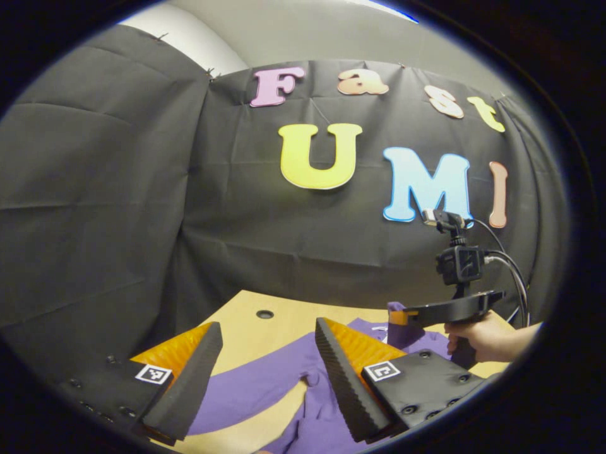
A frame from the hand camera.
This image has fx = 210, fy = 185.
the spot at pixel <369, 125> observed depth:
0.697 metres
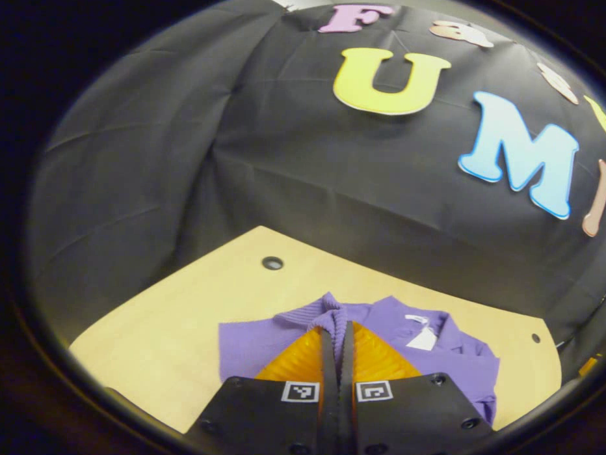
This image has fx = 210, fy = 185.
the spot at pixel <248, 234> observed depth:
0.645 metres
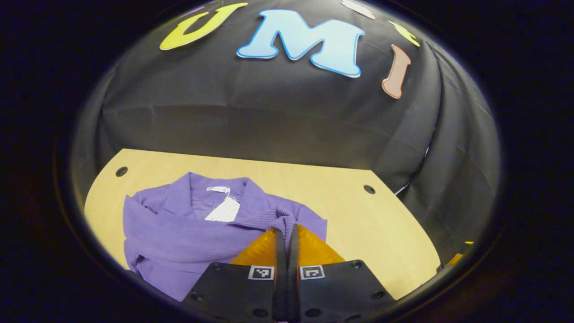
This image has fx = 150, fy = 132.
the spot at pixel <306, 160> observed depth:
0.510 metres
